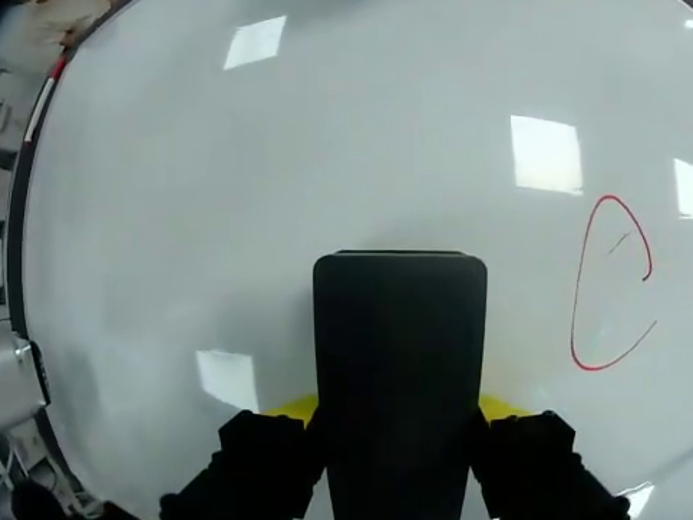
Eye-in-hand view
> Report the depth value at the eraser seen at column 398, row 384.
That's 8.2 cm.
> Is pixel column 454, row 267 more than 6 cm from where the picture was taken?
yes
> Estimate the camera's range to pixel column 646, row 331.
Maybe 8.9 cm.
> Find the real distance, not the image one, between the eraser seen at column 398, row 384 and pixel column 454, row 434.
About 2.6 cm apart.
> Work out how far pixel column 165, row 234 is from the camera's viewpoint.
It's about 13.8 cm away.
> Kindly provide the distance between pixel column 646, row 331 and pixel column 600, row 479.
The distance is about 9.3 cm.
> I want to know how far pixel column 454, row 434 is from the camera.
Close to 7.9 cm.
